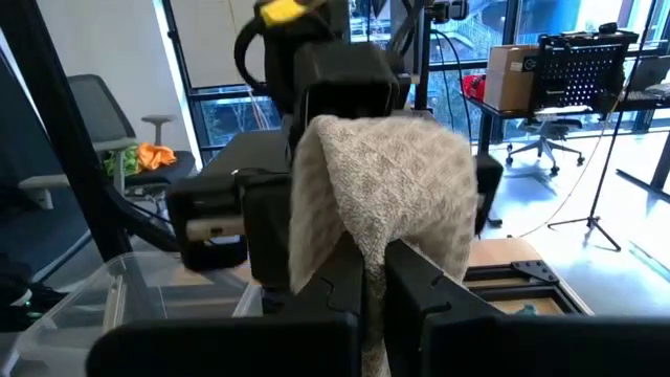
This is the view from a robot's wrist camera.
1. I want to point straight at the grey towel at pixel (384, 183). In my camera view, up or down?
up
